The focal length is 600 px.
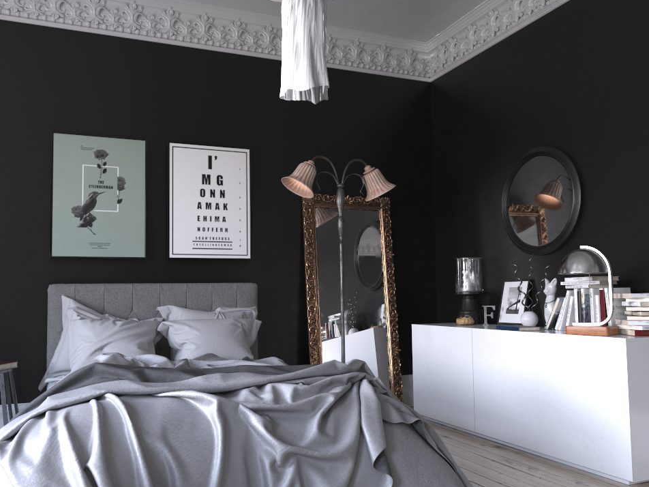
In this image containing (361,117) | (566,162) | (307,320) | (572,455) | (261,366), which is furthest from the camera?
(361,117)

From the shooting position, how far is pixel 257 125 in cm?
592

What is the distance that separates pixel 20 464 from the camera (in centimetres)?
248

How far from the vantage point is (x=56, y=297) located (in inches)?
194

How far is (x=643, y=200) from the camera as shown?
429 centimetres

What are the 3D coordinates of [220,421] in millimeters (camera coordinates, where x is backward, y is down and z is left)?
(-2820, 836, 489)

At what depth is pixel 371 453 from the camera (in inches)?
115

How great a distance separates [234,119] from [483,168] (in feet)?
8.07

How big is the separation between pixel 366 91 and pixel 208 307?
284 centimetres

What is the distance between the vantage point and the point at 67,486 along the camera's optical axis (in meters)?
2.42

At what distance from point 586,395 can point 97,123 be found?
4439 millimetres

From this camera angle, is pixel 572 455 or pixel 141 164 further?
pixel 141 164

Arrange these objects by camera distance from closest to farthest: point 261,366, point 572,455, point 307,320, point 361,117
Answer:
point 261,366, point 572,455, point 307,320, point 361,117

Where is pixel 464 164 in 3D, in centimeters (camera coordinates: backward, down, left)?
(-619, -81, -142)

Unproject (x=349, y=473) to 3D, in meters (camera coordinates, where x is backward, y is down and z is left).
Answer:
(-2.86, 1.09, -0.12)

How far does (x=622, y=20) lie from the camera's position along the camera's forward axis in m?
4.50

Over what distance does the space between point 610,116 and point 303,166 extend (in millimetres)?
2438

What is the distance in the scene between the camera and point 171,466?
263cm

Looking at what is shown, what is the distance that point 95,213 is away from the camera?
520 centimetres

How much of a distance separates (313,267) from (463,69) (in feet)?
8.34

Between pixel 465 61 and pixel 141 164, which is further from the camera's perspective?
pixel 465 61

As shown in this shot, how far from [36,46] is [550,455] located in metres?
5.20

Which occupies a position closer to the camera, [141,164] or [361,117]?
[141,164]
